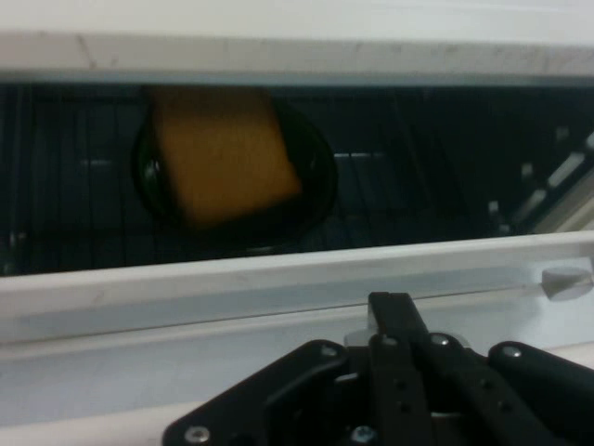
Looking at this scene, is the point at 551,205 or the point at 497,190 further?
the point at 497,190

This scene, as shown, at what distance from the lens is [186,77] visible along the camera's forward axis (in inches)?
8.10

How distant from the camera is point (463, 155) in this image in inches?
20.33

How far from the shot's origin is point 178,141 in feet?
1.372

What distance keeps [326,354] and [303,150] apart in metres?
0.340

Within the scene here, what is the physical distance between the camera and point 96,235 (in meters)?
0.474

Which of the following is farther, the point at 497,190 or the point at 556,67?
the point at 497,190

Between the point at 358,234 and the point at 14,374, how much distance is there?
30.8 centimetres

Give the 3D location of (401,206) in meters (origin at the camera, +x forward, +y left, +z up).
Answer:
(0.556, -0.103, 0.015)

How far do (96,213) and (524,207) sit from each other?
352 mm

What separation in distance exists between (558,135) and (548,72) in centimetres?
16.8

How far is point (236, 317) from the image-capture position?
0.421 meters

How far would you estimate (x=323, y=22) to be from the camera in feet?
0.685

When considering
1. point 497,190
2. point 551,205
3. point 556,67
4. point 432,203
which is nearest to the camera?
point 556,67

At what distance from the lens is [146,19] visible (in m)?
0.191

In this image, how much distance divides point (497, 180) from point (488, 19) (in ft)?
0.866

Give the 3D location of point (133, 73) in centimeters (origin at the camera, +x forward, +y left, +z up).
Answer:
(20.0, 5.8, 5.3)

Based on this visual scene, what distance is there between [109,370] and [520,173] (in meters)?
0.355

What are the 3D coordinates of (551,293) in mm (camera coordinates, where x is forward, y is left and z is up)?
(490, -219, -61)

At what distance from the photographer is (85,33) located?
7.28 inches

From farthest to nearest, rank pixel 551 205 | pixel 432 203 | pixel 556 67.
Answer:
pixel 432 203 → pixel 551 205 → pixel 556 67

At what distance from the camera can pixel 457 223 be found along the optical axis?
0.534 meters

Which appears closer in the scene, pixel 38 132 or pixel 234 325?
pixel 234 325
